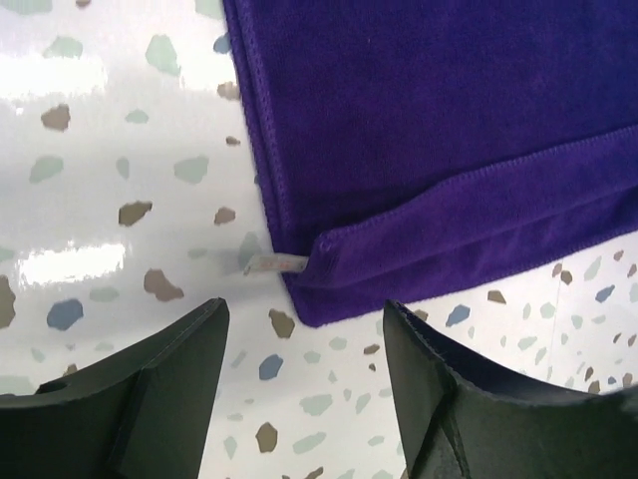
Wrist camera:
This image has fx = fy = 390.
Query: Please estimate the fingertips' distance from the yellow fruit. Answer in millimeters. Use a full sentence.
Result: There isn't a yellow fruit in this view.
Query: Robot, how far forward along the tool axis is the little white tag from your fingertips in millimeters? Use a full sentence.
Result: The approach depth from the fingertips to the little white tag is about 38 mm.
